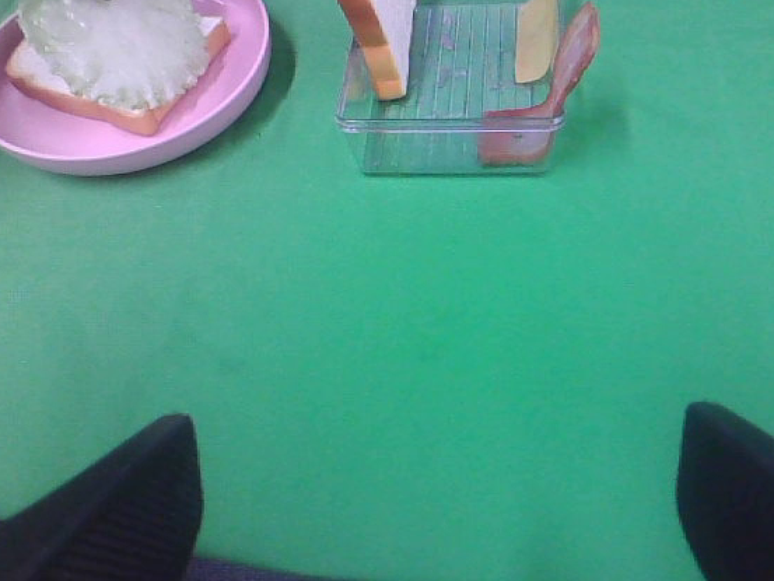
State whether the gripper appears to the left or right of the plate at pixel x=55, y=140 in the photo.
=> right
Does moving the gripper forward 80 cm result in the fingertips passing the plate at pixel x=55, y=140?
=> yes
